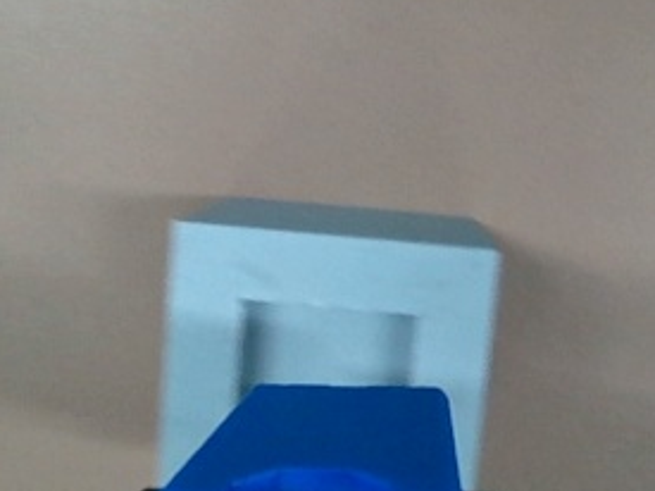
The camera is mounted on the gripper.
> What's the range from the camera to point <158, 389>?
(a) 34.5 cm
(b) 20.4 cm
(a)
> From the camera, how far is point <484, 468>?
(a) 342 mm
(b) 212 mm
(a)
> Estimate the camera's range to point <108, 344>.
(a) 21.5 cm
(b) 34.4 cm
(b)
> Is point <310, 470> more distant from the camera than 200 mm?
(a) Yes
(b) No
(b)
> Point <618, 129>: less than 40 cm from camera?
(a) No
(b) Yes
(b)
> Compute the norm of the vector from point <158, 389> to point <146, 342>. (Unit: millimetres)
18 mm
